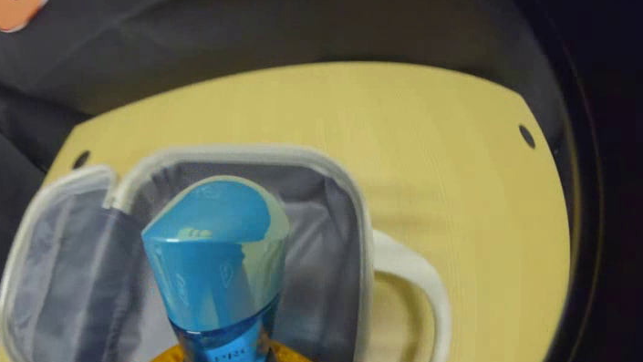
[request] Find the real distance, not the image one, between the spot at 293,24 and the spot at 218,345.
a: 213 mm b: 468 mm c: 1028 mm
[reply] b: 468 mm
[request] Depth estimate for the spot at 178,315, please.
a: 114 mm b: 37 mm c: 65 mm d: 21 mm
[reply] c: 65 mm
[request] Guess how far the spot at 368,131 is from the lens.
a: 934 mm b: 362 mm c: 581 mm d: 1500 mm
[reply] b: 362 mm
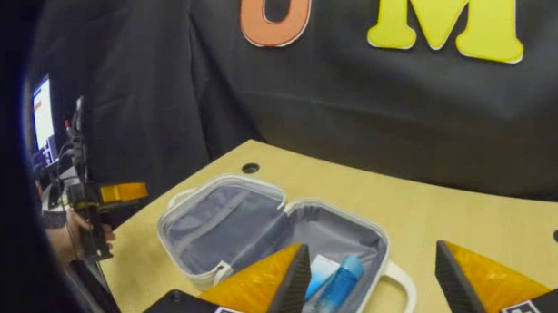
[request] Find the real distance, not the image one, between the white-and-blue tube @ 320,270 and the wooden table @ 479,224.
a: 364 mm b: 558 mm c: 856 mm
[reply] a: 364 mm
[request] Depth estimate for the white-and-blue tube @ 320,270, please.
a: 934 mm b: 236 mm c: 469 mm d: 1861 mm
[reply] c: 469 mm
[request] Guess how far the wooden table @ 479,224 is from the lens.
a: 498 mm b: 286 mm c: 94 mm d: 164 mm
[reply] a: 498 mm
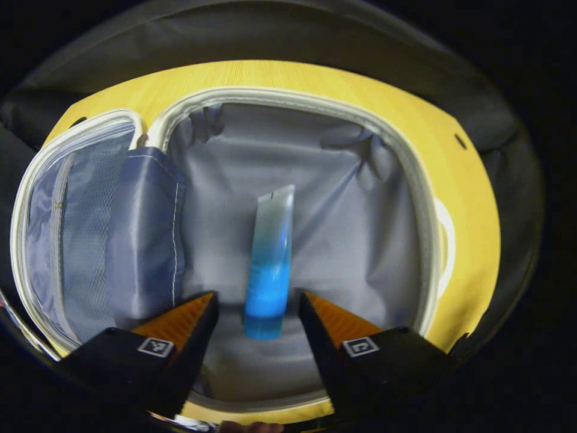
[request] Find the real distance, not the image one, between the spot at 321,163 and the white suitcase @ 396,144.
a: 51 mm b: 79 mm c: 33 mm
[reply] b: 79 mm
[request] Depth estimate for the spot at 365,174, please.
a: 561 mm b: 105 mm c: 321 mm d: 183 mm
[reply] d: 183 mm
[request] Guess how far the white suitcase @ 396,144 is from the lens.
a: 93 mm b: 145 mm
[reply] b: 145 mm
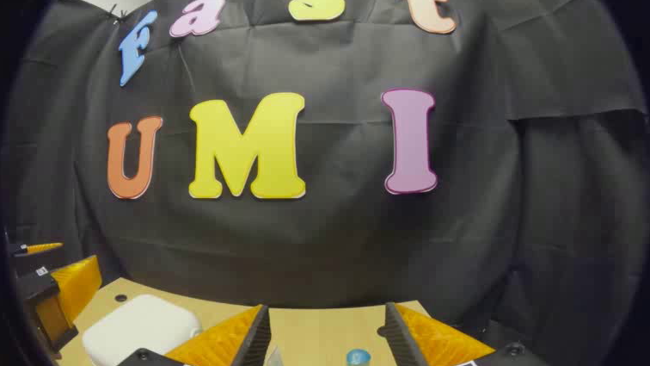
[request] Find the real distance, not the image one, between the spot at 544,189 and the spot at 249,274.
a: 1032 mm b: 616 mm
[reply] a: 1032 mm
[request] Depth estimate for the spot at 211,121, please.
a: 740 mm b: 1373 mm
[reply] a: 740 mm
[request] Guess how far the spot at 251,64 is from the lens.
a: 752 mm b: 1450 mm
[reply] a: 752 mm
